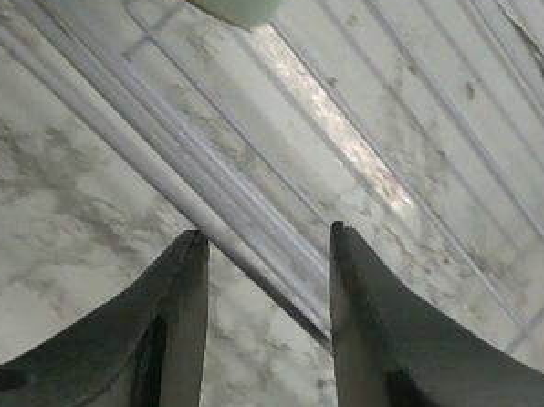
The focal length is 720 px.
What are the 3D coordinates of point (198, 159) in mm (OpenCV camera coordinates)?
(-26, -15, 248)

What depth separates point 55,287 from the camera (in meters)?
0.243

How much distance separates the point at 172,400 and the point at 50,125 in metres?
0.151

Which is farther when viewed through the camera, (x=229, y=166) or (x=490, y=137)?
(x=490, y=137)

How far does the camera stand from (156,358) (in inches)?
3.37

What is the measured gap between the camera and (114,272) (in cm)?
24.8

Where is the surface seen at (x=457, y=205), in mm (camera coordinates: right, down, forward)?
(75, 0, 291)

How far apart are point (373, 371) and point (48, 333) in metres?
0.193

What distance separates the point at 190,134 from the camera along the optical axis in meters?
0.244

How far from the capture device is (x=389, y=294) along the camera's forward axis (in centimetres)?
10.4

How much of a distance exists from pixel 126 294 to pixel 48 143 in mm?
138

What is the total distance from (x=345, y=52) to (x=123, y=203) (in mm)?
95

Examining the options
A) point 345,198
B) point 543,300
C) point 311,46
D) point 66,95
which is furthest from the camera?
point 543,300

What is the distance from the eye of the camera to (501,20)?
0.274 meters

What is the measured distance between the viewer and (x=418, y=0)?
0.260 meters

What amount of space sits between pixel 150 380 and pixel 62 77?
0.163 m

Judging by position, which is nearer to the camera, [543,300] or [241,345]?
[241,345]

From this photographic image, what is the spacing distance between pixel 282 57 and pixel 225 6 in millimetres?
128

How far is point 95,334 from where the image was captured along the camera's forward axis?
0.090m

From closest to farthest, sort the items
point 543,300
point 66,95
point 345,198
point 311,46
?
point 66,95, point 311,46, point 345,198, point 543,300

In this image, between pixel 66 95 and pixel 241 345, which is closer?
pixel 66 95

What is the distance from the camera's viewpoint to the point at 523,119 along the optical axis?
0.953 ft

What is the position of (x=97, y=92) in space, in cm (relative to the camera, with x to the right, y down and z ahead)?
(-5.6, -3.6, 22.9)
